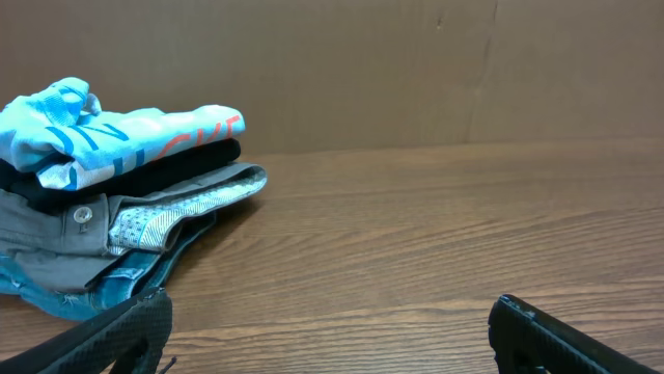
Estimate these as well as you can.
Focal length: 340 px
State the distance between the gripper fingertips and the grey garment near x=62, y=224.
=> 290 millimeters away.
In this wrist-cam shot, is the light-blue shirt near x=114, y=135 on the left or the right side of the fingers?
=> Left, as far as I can tell.
Robot, how far forward along the gripper's axis is the light-blue shirt near x=114, y=135 from your fingertips?
=> 195 millimeters.
